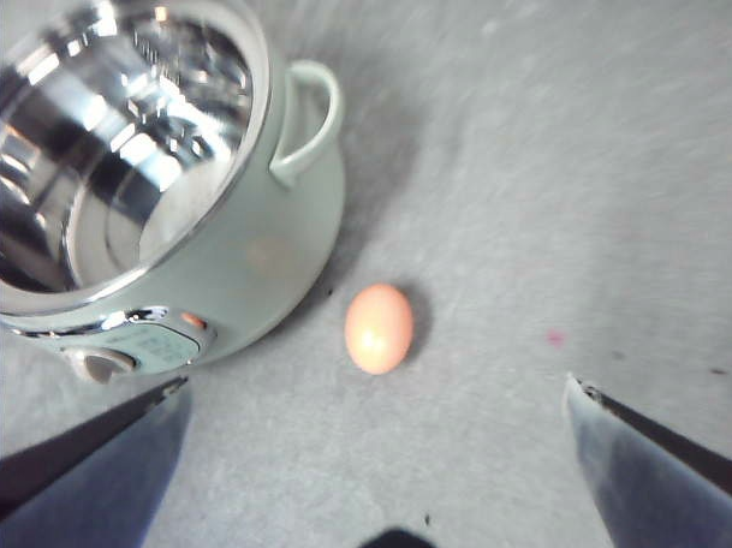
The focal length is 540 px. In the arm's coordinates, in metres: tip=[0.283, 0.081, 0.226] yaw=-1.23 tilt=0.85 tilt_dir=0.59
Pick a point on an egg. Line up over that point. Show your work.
Egg: pixel (379, 328)
Where the gripper would land: (481, 483)
Gap right in the picture ≈ -0.052 m
Gap up in the picture ≈ 0.085 m
Picture right, in the arm's axes = (cos(yaw), sin(yaw)) = (cos(-1.23), sin(-1.23)) = (0.334, -0.942)
Picture up, in the arm's axes = (-sin(yaw), cos(yaw)) = (0.942, 0.334)
Move = gap right × picture right + gap up × picture up = -0.052 × (0.334, -0.942) + 0.085 × (0.942, 0.334) = (0.063, 0.077) m
Goal = tip + move = (0.283, 0.081) + (0.063, 0.077) = (0.346, 0.158) m
Length of the move = √(0.063² + 0.077²) = 0.099 m
Lined up to begin with (within 0.02 m)? 0.099 ≥ 0.02, so no
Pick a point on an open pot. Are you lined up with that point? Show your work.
Open pot: pixel (255, 257)
Where the gripper would land: (481, 483)
Gap right in the picture ≈ -0.112 m
Gap up in the picture ≈ 0.115 m
Picture right, in the arm's axes = (cos(yaw), sin(yaw)) = (cos(-1.23), sin(-1.23)) = (0.334, -0.942)
Picture up, in the arm's axes = (-sin(yaw), cos(yaw)) = (0.942, 0.334)
Move = gap right × picture right + gap up × picture up = -0.112 × (0.334, -0.942) + 0.115 × (0.942, 0.334) = (0.071, 0.144) m
Goal = tip + move = (0.283, 0.081) + (0.071, 0.144) = (0.354, 0.225) m
Length of the move = √(0.071² + 0.144²) = 0.161 m
Lined up (within 0.02 m)? 0.161 ≥ 0.02, so no
